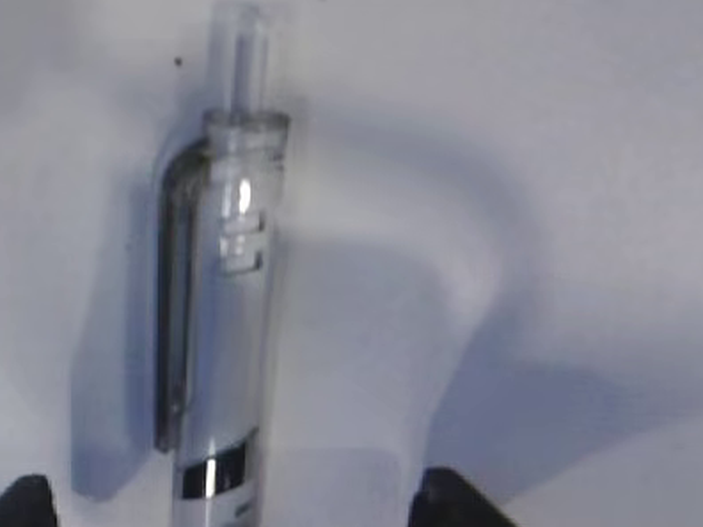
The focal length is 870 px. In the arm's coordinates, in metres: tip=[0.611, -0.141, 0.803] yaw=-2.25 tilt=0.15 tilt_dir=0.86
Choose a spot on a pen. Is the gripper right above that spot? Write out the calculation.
Pen: pixel (222, 456)
Where the gripper would land: (225, 496)
Gap right in the picture ≈ 0.000 m
Gap up in the picture ≈ 0.008 m
Picture right, in the arm's axes = (cos(yaw), sin(yaw)) = (cos(-2.25), sin(-2.25)) = (-0.628, -0.778)
Picture up, in the arm's axes = (-sin(yaw), cos(yaw)) = (0.778, -0.628)
Move = gap right × picture right + gap up × picture up = 0.000 × (-0.628, -0.778) + 0.008 × (0.778, -0.628) = (0.006, -0.005) m
Goal = tip + move = (0.611, -0.141) + (0.006, -0.005) = (0.617, -0.146) m
Distance to move = √(0.006² + (-0.005)²) = 0.008 m
Lined up (within 0.02 m)? 0.008 < 0.02, so yes
